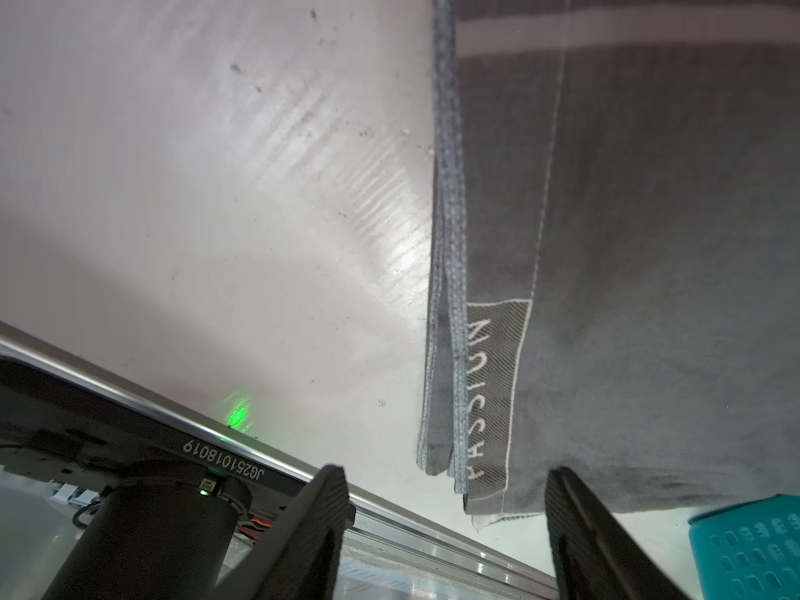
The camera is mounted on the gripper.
what sideways move puts the gripper in line with the pillowcase near (x=692, y=261), in mm? Tell me briefly. Estimate: 76 millimetres right.
how far forward must the claw go to be level with the pillowcase near (x=692, y=261)
I need it in mm. Tell me briefly. About 34 millimetres along the axis.
